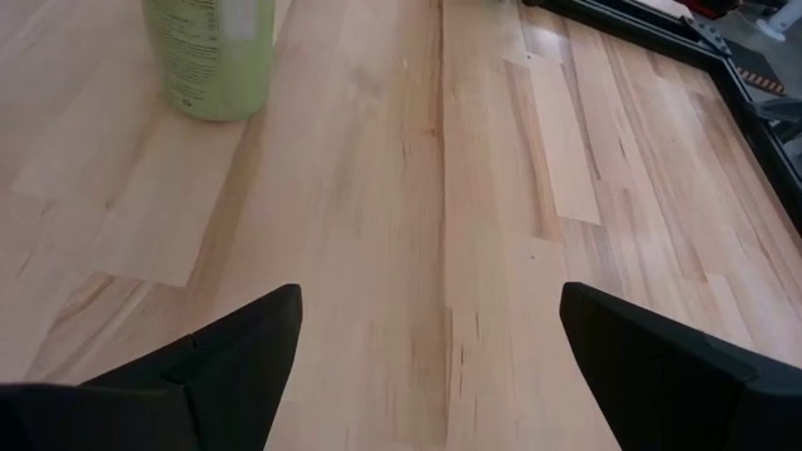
[INFO] the green can @ (209, 33) horizontal side vs hand: left
[INFO] fingertip plane to the green can @ (209, 33) (centimeters): 13.2
[INFO] Own-frame vertical TCP shift toward the green can @ (209, 33): up
